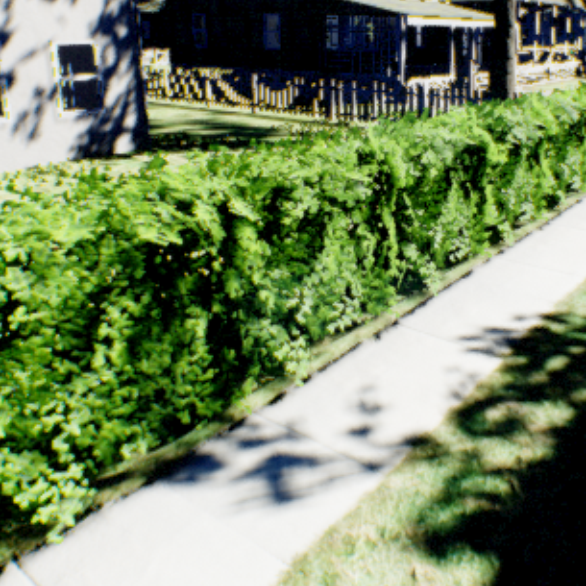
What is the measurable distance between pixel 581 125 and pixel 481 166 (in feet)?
12.4

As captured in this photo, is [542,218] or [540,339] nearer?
[540,339]

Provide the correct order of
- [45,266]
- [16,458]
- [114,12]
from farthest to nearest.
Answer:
[114,12], [16,458], [45,266]

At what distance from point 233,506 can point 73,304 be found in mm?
1498

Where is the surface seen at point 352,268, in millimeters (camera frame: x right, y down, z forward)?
(539, -242, 5377)

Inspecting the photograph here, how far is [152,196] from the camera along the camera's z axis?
4129mm

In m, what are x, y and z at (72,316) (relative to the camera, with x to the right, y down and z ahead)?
(-1.19, 0.09, 3.73)

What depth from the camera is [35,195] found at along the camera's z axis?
4257 millimetres

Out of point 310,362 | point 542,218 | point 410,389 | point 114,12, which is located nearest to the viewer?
point 410,389

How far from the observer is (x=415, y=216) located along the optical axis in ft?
20.4

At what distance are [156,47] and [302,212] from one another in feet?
198

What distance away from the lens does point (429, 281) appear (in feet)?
21.0

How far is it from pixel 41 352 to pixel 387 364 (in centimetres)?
269

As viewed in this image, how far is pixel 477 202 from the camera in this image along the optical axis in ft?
24.5

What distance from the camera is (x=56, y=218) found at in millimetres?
3536

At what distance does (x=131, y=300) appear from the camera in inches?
154

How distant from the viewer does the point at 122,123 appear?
14782 mm

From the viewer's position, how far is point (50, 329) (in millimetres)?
3684

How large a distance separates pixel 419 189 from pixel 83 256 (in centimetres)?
361

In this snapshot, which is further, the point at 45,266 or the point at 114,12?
the point at 114,12

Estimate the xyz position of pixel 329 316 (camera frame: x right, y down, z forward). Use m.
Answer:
(0.34, 0.16, 5.35)

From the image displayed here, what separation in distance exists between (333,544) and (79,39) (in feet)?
42.5

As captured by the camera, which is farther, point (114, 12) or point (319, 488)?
point (114, 12)
